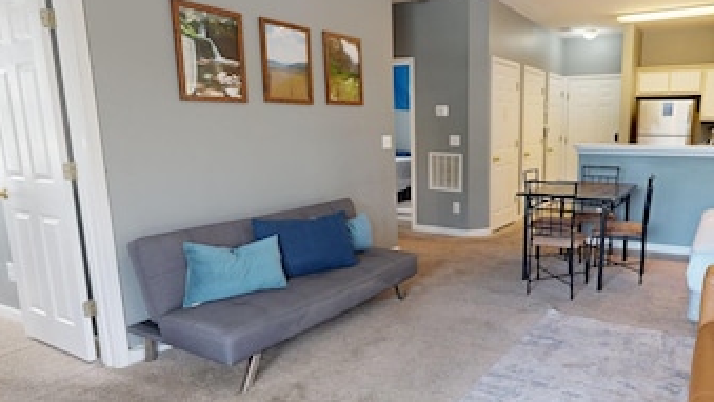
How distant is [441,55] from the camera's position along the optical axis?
18.3 ft

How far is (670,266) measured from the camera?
13.5 feet

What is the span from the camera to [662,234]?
4596 mm

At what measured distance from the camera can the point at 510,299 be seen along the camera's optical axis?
11.7 ft

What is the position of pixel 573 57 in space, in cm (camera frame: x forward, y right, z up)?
(731, 340, 223)

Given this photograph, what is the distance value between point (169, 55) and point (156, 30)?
14 centimetres

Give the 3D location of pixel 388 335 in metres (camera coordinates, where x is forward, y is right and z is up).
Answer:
(3.12, 0.23, -0.84)

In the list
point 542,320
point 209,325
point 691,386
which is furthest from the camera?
point 542,320

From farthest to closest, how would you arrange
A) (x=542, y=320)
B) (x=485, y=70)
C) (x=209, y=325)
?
(x=485, y=70), (x=542, y=320), (x=209, y=325)

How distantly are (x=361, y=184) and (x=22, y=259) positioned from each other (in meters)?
2.28

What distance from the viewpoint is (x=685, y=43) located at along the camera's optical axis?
245 inches

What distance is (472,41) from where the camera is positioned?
5318mm

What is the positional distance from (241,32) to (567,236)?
266cm

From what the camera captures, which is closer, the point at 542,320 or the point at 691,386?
the point at 691,386

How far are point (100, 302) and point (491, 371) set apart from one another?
213cm

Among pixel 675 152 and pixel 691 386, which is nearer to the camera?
pixel 691 386

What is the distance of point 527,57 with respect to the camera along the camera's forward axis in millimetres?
6219

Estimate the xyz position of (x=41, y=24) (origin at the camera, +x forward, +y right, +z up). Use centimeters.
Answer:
(286, -147, 85)

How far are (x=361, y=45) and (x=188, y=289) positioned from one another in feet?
8.06

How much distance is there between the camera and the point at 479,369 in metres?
2.60

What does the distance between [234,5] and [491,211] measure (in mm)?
3509

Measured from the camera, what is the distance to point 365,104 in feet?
14.6

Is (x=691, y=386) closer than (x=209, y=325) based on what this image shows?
Yes
